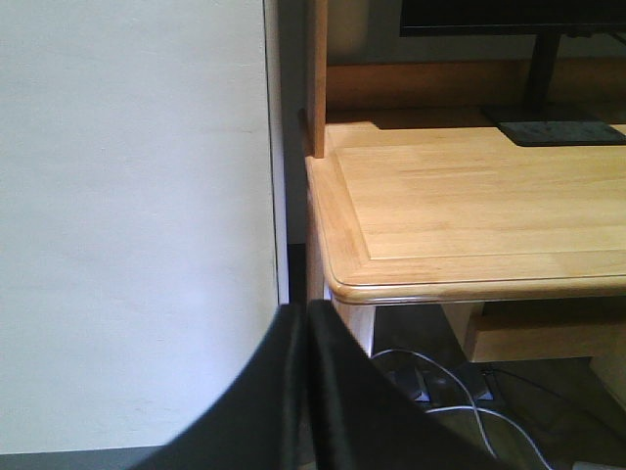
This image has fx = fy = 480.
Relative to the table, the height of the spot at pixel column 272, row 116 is seven centimetres.
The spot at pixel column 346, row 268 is two centimetres above the table.
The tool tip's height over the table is twenty centimetres.
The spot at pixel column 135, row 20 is nineteen centimetres above the table.
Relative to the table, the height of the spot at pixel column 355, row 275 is two centimetres.
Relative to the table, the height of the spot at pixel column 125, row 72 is thirteen centimetres.
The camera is twenty-nine centimetres above the table.
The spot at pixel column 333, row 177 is zero centimetres above the table.
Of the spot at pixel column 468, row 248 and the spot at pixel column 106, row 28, the spot at pixel column 106, row 28 is higher.
